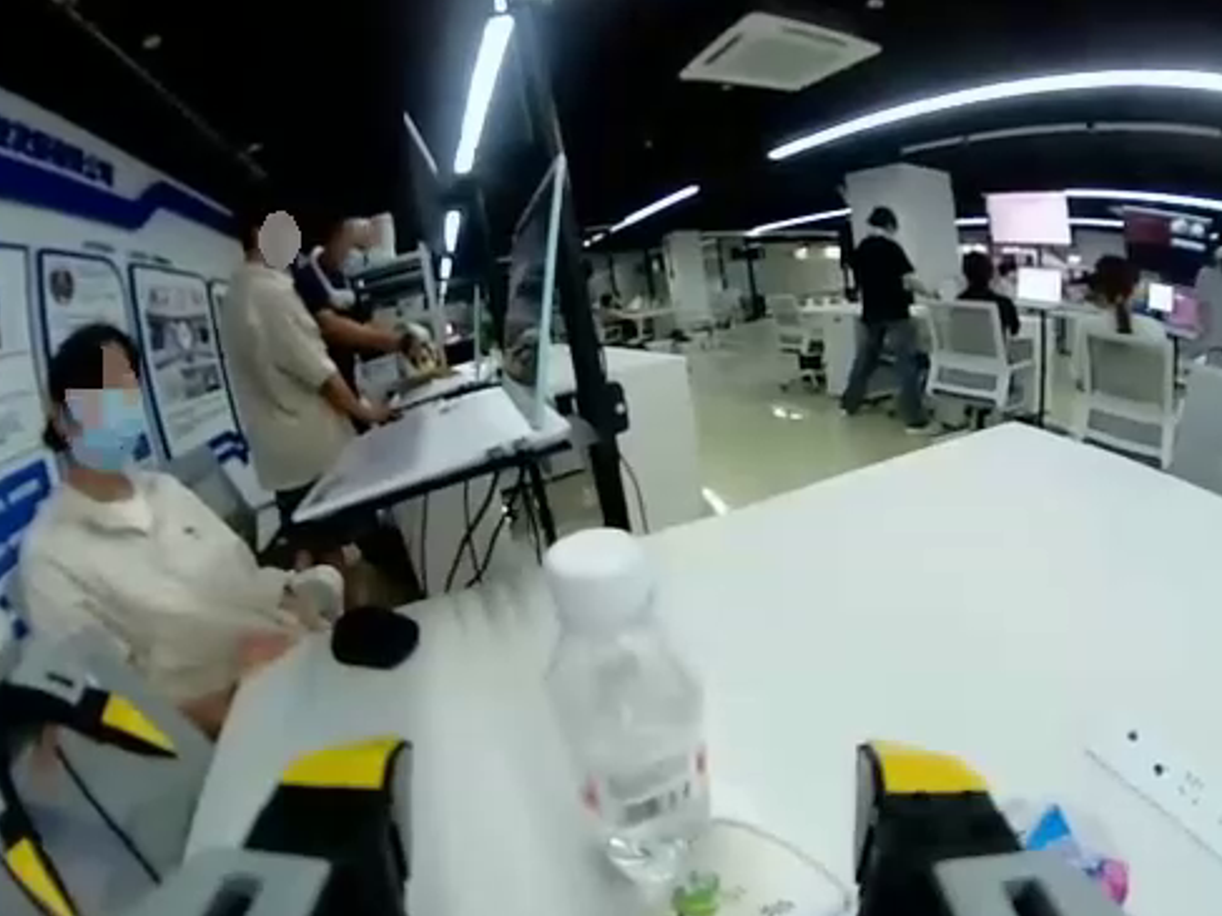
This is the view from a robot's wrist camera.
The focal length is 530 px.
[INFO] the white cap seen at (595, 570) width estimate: 0.03 m
